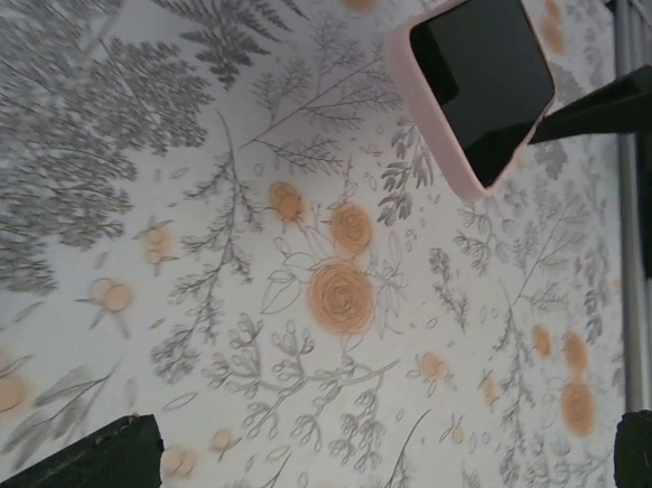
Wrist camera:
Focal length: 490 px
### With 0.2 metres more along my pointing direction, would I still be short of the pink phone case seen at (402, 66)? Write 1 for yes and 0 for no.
0

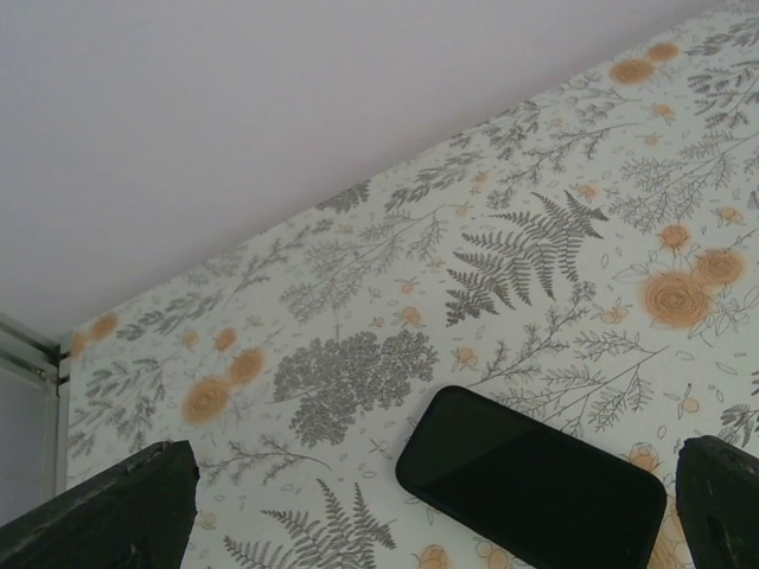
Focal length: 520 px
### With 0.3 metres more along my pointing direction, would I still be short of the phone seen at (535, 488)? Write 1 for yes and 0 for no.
0

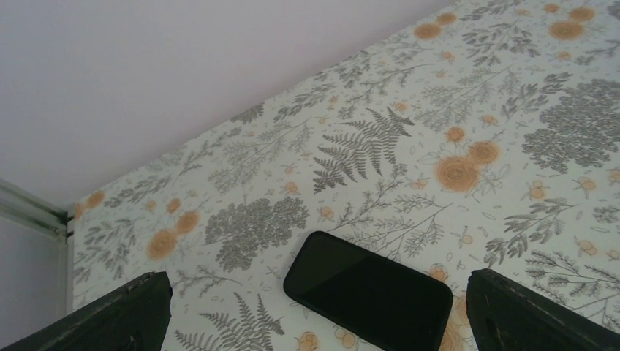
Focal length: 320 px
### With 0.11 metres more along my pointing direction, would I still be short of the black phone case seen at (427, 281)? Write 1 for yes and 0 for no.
1

